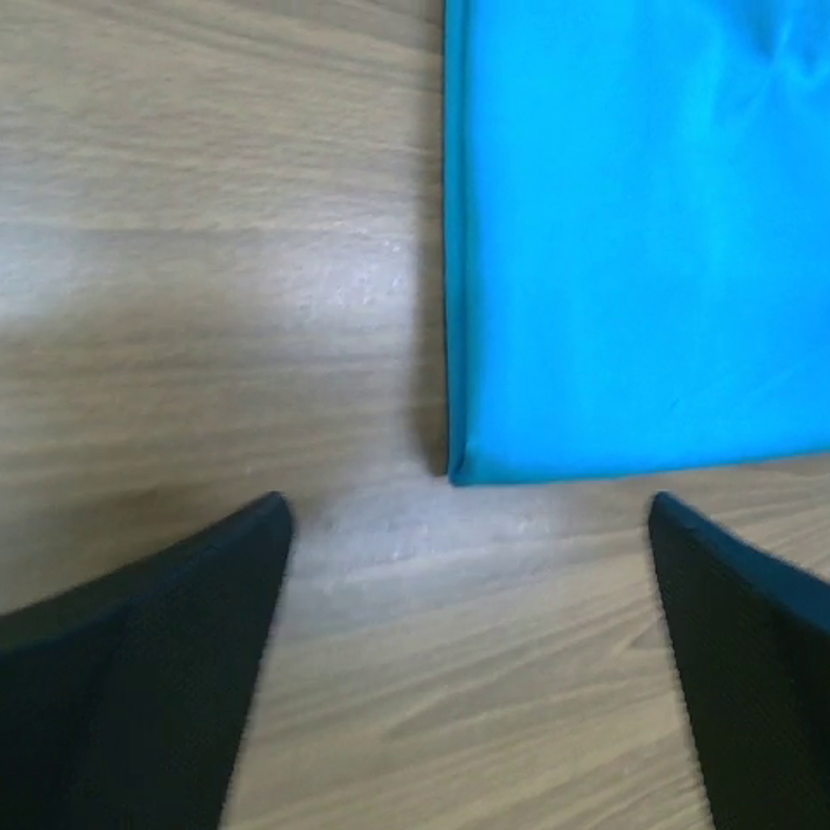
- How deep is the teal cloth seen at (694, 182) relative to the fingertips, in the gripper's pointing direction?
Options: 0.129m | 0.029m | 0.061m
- 0.129m
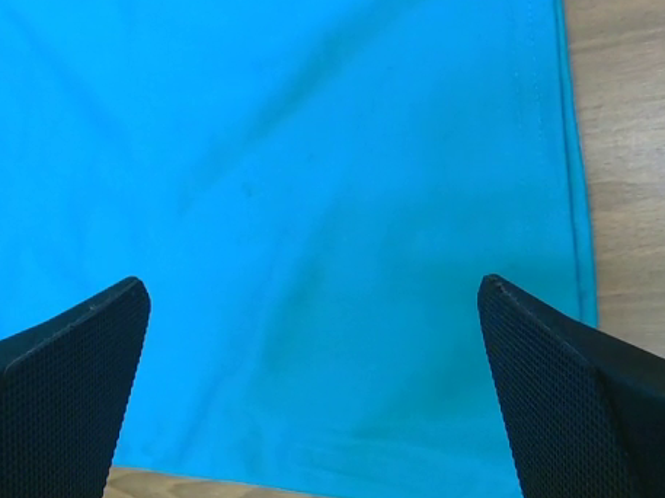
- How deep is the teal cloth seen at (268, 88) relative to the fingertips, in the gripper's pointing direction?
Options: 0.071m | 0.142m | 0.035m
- 0.142m
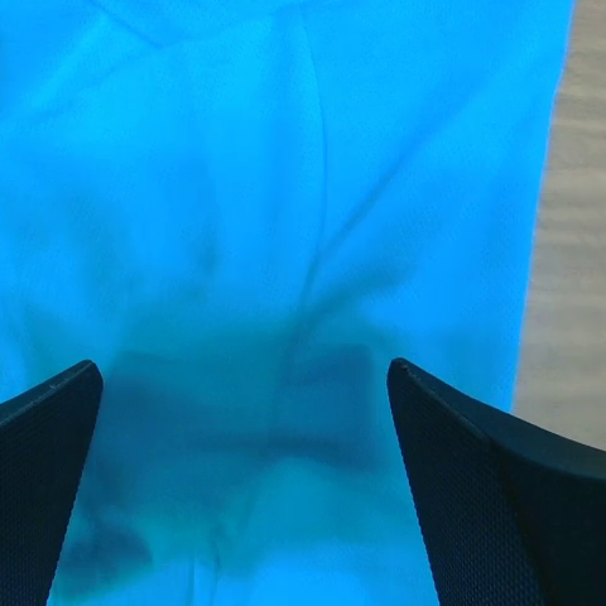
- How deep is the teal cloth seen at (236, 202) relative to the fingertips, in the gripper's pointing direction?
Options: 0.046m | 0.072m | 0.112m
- 0.046m
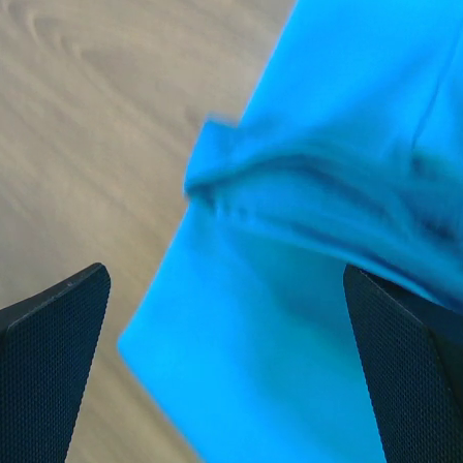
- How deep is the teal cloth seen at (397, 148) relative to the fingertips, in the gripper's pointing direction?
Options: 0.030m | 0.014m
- 0.030m
